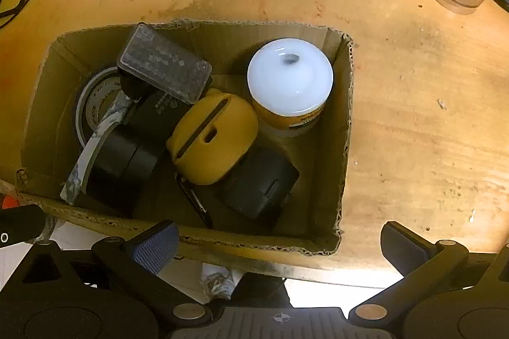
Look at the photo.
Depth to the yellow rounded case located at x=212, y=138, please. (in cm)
21.2 centimetres
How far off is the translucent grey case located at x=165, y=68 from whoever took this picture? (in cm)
20.3 centimetres
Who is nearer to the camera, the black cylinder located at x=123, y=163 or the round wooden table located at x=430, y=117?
the black cylinder
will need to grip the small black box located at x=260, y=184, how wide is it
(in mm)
51 millimetres
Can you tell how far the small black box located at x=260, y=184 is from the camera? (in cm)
19.9 centimetres
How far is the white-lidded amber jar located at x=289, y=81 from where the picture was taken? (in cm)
19.2 centimetres
